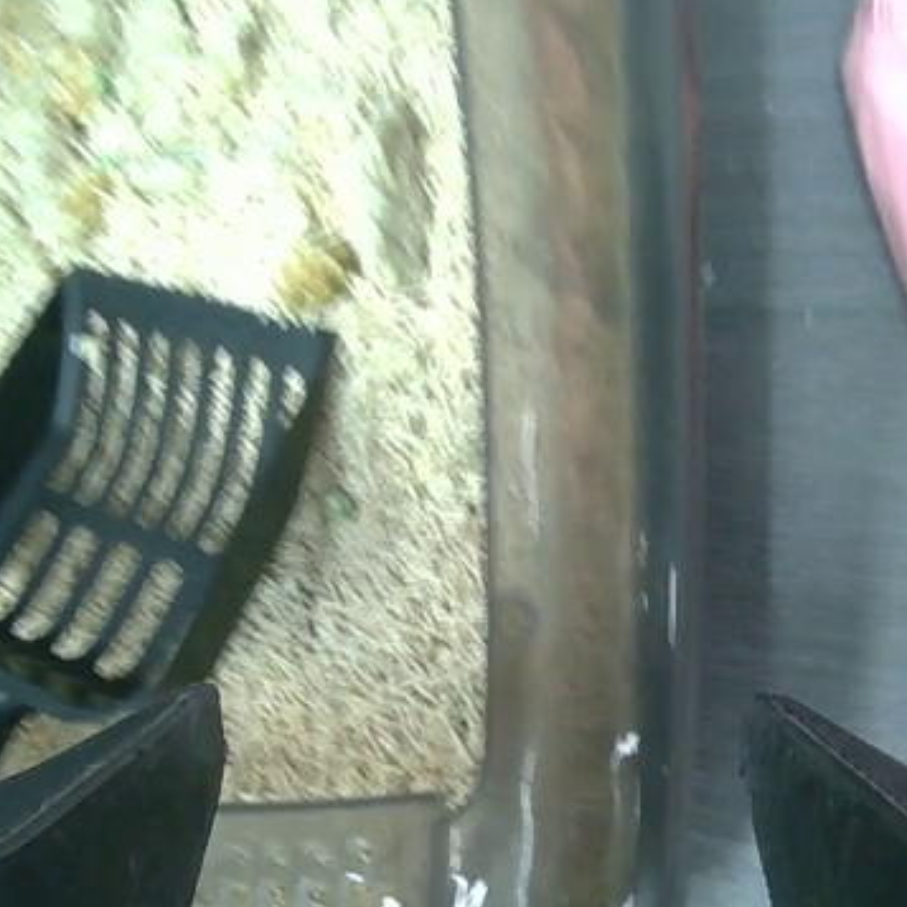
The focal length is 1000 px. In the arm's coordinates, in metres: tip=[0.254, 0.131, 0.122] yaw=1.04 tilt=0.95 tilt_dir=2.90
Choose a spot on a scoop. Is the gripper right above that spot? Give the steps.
Scoop: pixel (113, 491)
Where the gripper would land: (521, 703)
Error right in the image ≈ -0.147 m
Error up in the image ≈ 0.051 m
Image right, in the arm's axes = (cos(yaw), sin(yaw)) = (cos(1.04), sin(1.04)) = (0.506, 0.862)
Image up, in the arm's axes = (-sin(yaw), cos(yaw)) = (-0.862, 0.506)
Move = error right × image right + error up × image up = -0.147 × (0.506, 0.862) + 0.051 × (-0.862, 0.506) = (-0.118, -0.101) m
Goal = tip + move = (0.254, 0.131) + (-0.118, -0.101) = (0.136, 0.030) m
Distance to move = √((-0.118)² + (-0.101)²) = 0.155 m
Lined up (within 0.02 m)? 0.155 ≥ 0.02, so no
